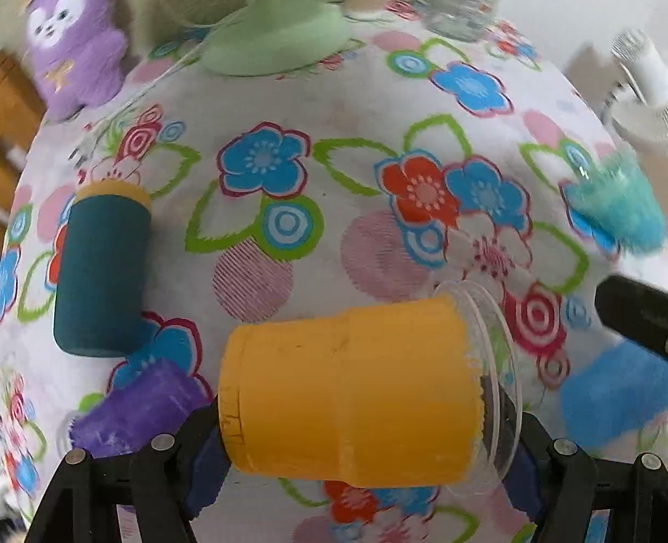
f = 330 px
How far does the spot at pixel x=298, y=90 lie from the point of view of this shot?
27.9 cm
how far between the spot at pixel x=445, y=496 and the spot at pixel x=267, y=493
10.8 cm
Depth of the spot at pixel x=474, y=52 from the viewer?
31.3 cm
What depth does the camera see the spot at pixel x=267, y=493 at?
16.4 cm
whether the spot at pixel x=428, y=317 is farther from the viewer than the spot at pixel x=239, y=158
No
